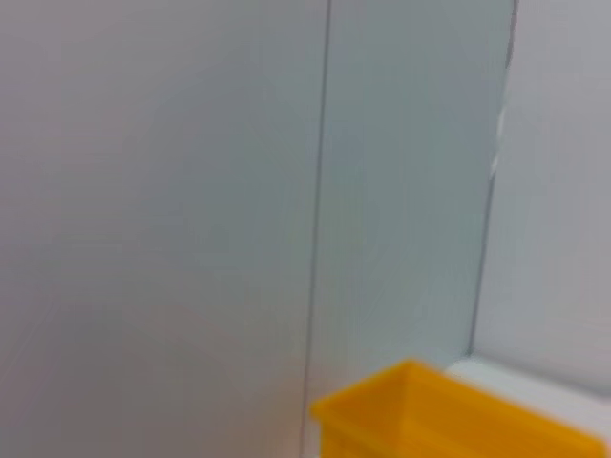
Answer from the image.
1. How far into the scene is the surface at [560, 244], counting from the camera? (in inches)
31.6
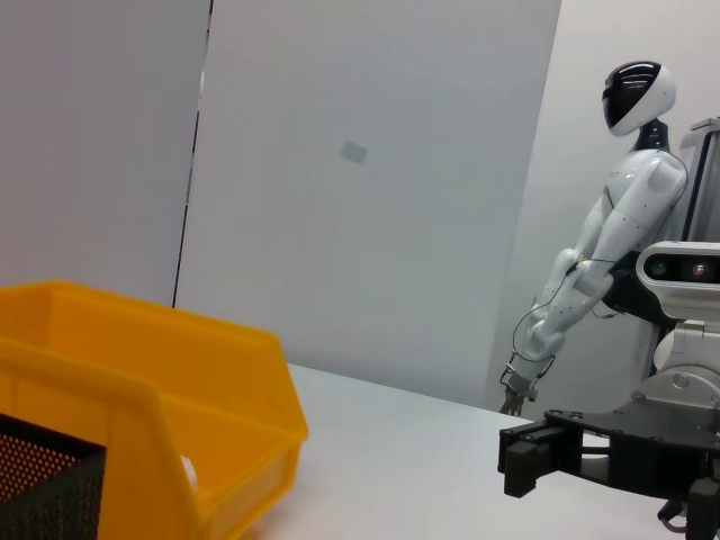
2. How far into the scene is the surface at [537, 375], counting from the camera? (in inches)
77.7
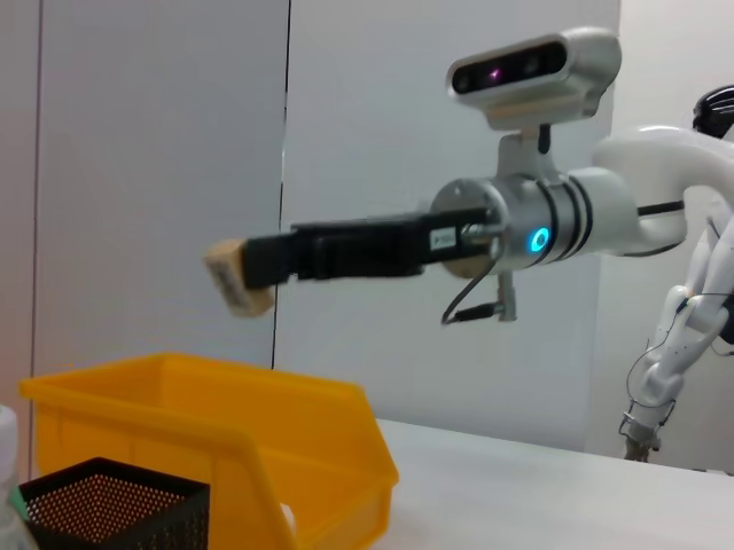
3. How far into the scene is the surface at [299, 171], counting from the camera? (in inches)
36.0
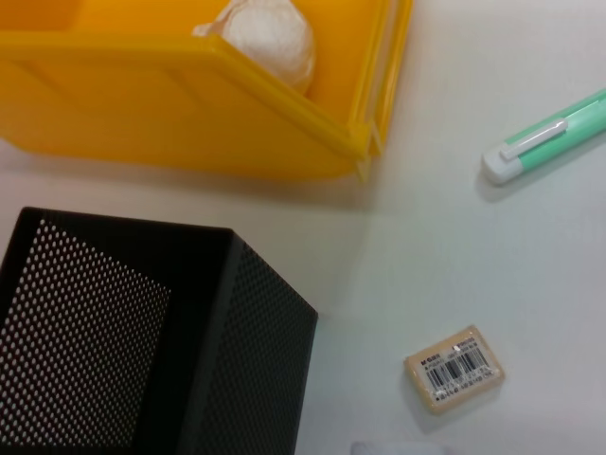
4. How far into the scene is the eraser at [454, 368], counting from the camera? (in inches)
8.9
